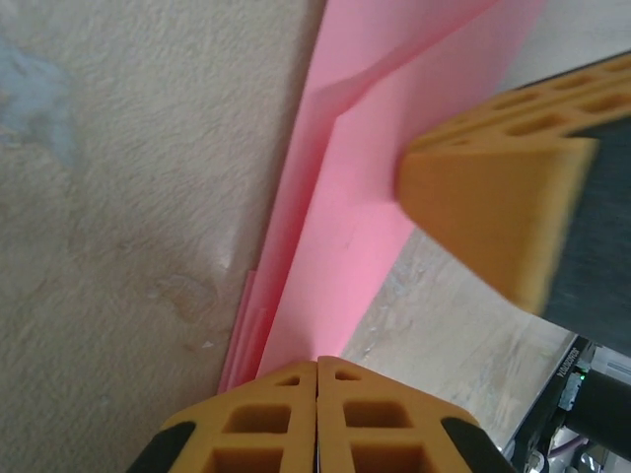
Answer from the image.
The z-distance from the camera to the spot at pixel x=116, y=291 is 6.5 cm.
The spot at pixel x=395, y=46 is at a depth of 9.1 cm.
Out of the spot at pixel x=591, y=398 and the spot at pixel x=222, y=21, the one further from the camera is the spot at pixel x=591, y=398.
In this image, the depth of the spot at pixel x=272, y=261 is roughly 8.5 cm.
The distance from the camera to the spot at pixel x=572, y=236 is 6.6 cm.
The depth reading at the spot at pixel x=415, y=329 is 14.3 cm.
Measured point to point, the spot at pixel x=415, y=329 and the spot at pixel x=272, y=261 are 8.1 cm apart.
